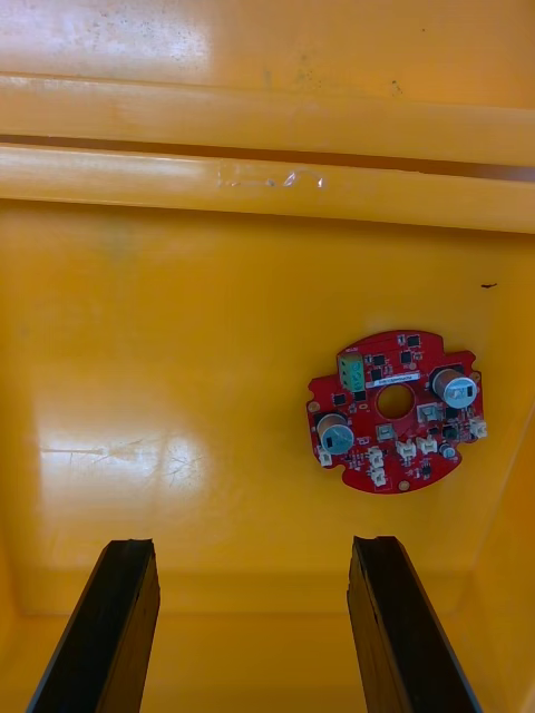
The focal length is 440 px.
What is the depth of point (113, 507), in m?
0.26
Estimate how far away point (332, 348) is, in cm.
22.2
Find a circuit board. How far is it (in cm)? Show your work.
Position in the image: (395, 410)
Endpoints: (308, 421), (482, 402)
Size in the image = √((482 - 308)² + (421 - 402)²) = 175 px
True size ≈ 9.2 cm
Distance = focal length · true size / size in the image = 440 · 9.2 / 175 = 23.1 cm
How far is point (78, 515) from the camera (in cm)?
25.7
